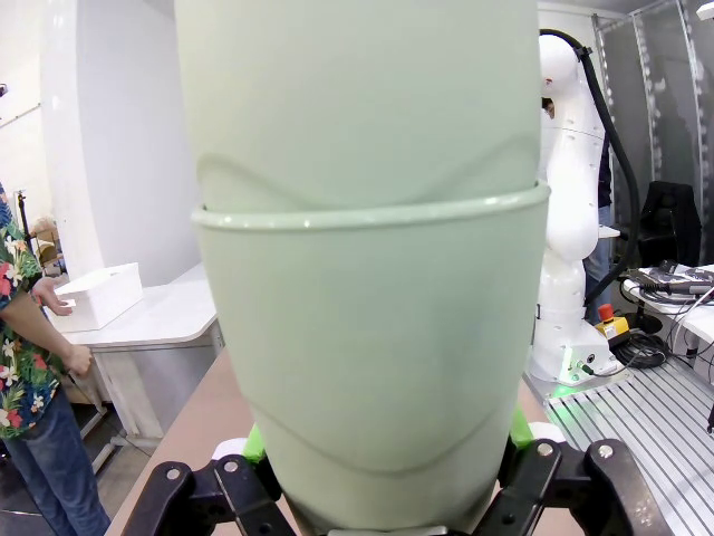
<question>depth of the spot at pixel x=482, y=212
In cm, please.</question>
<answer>approx. 6.1 centimetres</answer>
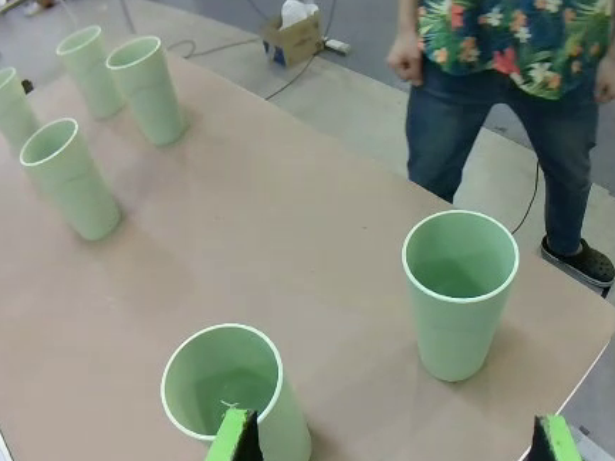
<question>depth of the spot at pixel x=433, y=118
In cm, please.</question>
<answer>approx. 106.1 centimetres</answer>
